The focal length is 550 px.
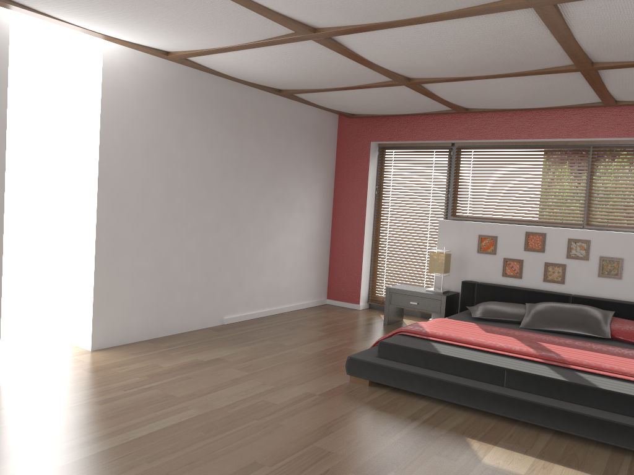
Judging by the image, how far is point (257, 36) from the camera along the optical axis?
3630 mm

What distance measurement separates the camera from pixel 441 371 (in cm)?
377

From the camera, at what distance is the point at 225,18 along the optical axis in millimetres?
3259

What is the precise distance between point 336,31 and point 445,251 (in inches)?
121

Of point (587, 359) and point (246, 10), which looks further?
point (587, 359)

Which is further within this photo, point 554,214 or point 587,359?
point 554,214

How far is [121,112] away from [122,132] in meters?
0.15

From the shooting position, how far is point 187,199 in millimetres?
5082

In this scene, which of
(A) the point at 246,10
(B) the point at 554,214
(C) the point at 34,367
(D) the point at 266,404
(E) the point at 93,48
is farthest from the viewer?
(B) the point at 554,214

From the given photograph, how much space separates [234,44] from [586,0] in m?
2.23

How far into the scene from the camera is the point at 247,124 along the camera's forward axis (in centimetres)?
567

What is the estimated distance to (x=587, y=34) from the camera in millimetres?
3179

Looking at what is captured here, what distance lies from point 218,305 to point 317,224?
73.5 inches

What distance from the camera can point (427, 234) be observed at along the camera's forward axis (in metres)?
6.57

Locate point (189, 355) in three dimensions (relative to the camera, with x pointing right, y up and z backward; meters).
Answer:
(-1.03, -0.96, -4.43)

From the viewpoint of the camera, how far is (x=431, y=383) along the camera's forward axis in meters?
3.65

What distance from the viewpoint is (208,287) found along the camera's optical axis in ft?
17.7

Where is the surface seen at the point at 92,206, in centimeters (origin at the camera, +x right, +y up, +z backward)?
(-178, 24, -435)

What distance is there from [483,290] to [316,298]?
7.11 ft

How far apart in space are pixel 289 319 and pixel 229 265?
3.17 feet

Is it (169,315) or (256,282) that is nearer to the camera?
(169,315)

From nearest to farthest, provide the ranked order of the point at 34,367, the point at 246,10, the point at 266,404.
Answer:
the point at 246,10 → the point at 266,404 → the point at 34,367

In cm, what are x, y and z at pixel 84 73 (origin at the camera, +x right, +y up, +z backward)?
(-186, 131, -439)
